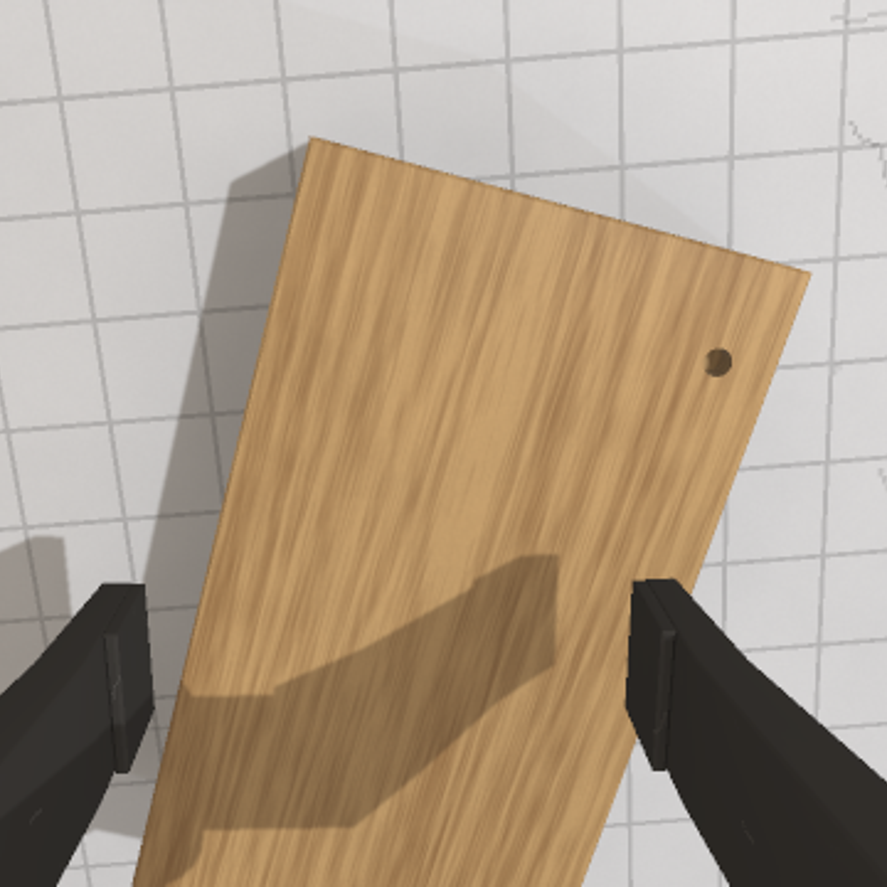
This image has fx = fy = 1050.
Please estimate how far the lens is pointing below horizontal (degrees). 73
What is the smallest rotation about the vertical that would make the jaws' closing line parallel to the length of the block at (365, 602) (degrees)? 74
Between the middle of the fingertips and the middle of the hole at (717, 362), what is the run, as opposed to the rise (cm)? 6
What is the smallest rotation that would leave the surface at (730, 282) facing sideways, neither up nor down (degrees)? 90
